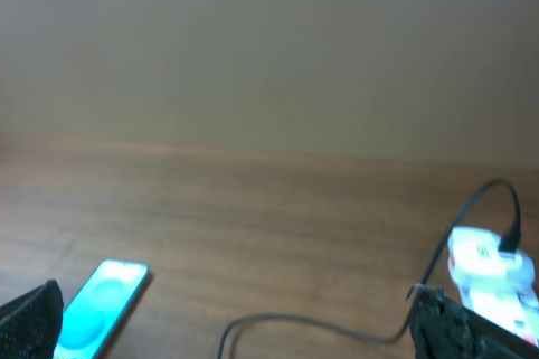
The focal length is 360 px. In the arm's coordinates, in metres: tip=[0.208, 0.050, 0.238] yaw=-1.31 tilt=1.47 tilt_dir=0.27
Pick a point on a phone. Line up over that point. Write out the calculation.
Phone: at (101, 308)
Going straight down, the gripper lands: below the image
Gap right in the image ~ -0.169 m
Gap up in the image ~ 0.204 m
Image right, in the arm's axes = (cos(yaw), sin(yaw)) = (cos(-1.31), sin(-1.31)) = (0.258, -0.966)
Image up, in the arm's axes = (-sin(yaw), cos(yaw)) = (0.966, 0.258)
Move = gap right * image right + gap up * image up = -0.169 * (0.258, -0.966) + 0.204 * (0.966, 0.258) = (0.153, 0.216) m
Goal = tip + move = (0.208, 0.050) + (0.153, 0.216) = (0.361, 0.266) m
Distance to move = sqrt(0.153**2 + 0.216**2) = 0.265 m
Lined up before the move (within 0.02 m)? 0.265 >= 0.02, so no
